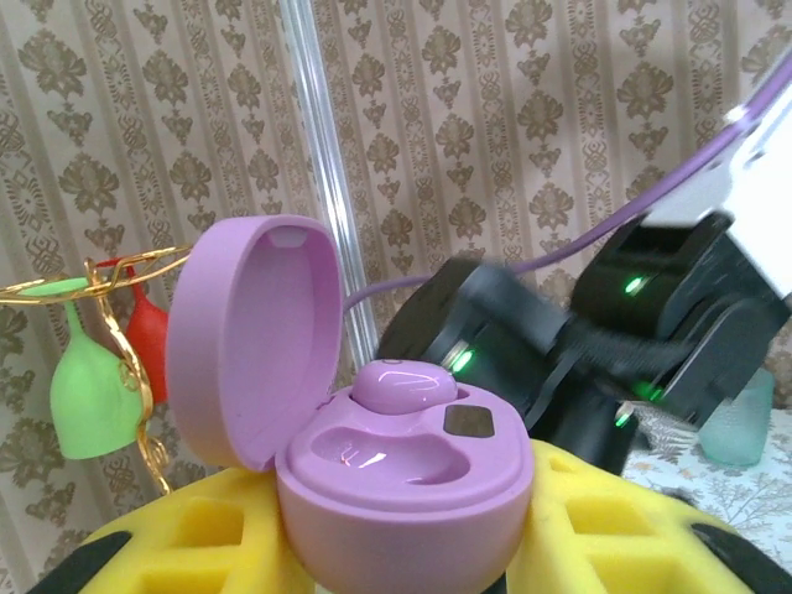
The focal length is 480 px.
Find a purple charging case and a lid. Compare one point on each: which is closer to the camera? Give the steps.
Purple charging case: pixel (402, 489), depth: about 6.0 cm
Lid: pixel (254, 334), depth: about 8.3 cm
Depths: 6.0 < 8.3
Closer: purple charging case
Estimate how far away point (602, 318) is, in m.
0.227
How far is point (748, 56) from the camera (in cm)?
58.6
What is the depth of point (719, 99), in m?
0.609
